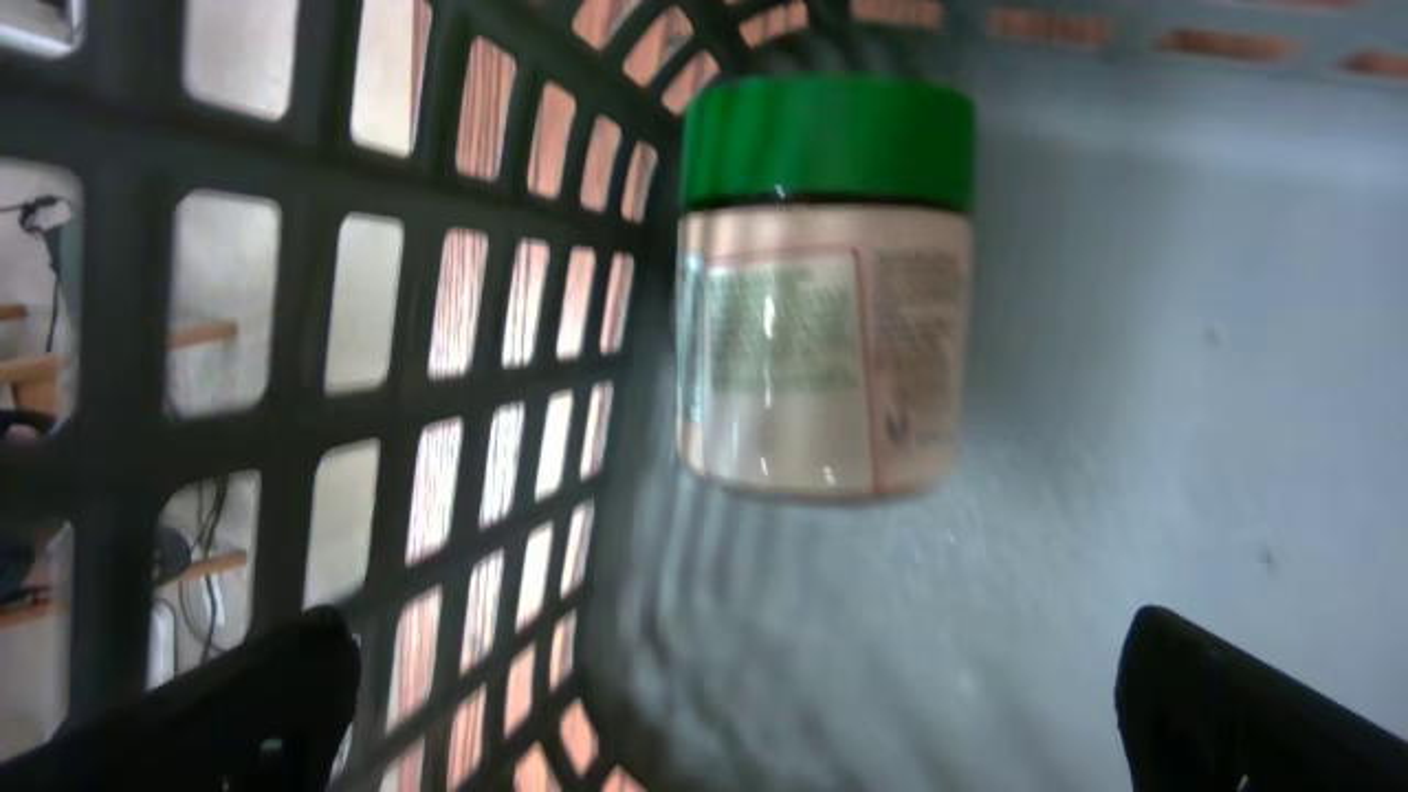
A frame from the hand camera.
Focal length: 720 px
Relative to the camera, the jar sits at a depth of 13.9 cm.
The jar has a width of 6.2 cm.
